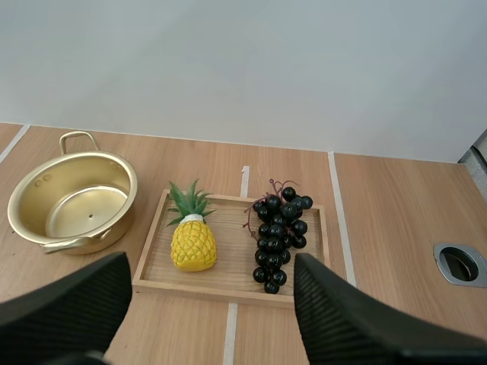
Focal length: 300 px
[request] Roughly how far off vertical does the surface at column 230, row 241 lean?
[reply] Approx. 90 deg.
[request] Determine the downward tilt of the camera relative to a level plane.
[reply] Approx. 50 deg.
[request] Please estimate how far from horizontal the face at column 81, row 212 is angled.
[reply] Approx. 5 deg.
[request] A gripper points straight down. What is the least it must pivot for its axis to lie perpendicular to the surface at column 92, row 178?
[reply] Approx. 85 deg.
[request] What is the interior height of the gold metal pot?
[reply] Approx. 0.069 metres.
